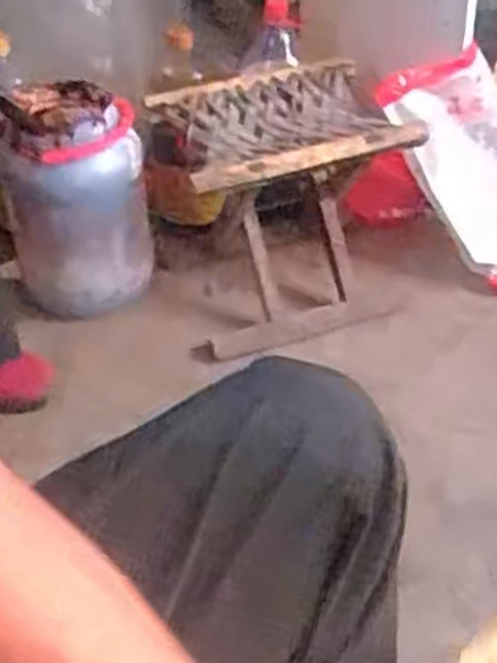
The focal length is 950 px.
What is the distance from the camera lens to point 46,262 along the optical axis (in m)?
1.171

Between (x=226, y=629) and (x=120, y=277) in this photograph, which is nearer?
(x=226, y=629)

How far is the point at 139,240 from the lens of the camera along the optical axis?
1.171 meters

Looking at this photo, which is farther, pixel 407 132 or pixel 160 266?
pixel 160 266

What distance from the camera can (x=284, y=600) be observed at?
0.443m

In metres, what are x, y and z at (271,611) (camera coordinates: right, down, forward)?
(0.011, 0.127, 0.443)

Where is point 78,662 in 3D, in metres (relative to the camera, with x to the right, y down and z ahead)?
(-0.058, 0.113, 0.337)

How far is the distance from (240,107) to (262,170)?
14.9 cm

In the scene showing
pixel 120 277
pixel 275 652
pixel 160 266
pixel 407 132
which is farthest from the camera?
pixel 160 266

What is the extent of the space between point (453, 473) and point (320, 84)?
0.492 m

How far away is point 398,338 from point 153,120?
1.311 feet

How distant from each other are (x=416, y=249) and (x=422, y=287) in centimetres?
5.9

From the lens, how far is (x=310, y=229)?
123.8 cm

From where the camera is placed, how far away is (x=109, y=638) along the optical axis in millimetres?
348

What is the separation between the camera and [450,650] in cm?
87.7

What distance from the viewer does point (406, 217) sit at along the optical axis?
4.253ft

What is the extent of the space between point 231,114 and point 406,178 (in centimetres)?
32.8

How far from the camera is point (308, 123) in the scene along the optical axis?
1.100 m

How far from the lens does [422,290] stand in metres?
1.245

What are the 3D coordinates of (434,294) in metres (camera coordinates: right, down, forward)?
(0.244, -0.050, 1.235)

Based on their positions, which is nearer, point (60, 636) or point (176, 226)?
point (60, 636)

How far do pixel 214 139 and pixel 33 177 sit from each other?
0.700 ft

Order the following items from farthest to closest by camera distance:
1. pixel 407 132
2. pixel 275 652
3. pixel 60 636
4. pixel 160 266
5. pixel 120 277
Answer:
pixel 160 266 > pixel 120 277 > pixel 407 132 > pixel 275 652 > pixel 60 636
